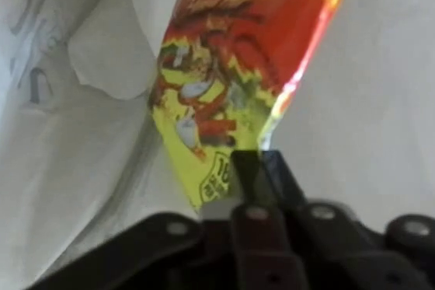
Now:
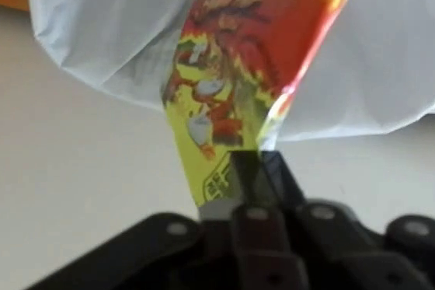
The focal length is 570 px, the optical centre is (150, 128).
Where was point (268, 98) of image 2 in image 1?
moved
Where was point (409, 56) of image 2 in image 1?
hidden
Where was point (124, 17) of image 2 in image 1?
[40, 205]
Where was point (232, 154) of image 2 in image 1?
on the gripper
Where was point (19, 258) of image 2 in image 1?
out of view
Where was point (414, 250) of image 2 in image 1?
on the gripper
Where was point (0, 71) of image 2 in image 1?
out of view
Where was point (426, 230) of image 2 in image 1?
on the gripper
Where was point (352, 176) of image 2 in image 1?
out of view
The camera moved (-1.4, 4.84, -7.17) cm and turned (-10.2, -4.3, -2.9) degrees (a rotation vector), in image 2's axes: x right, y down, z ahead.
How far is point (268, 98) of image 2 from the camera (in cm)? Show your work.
In image 1: it moved, so can't triangulate
Depth ~ 15.9 cm
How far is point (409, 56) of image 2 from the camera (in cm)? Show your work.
In image 1: hidden, so can't triangulate
Depth ~ 28.3 cm
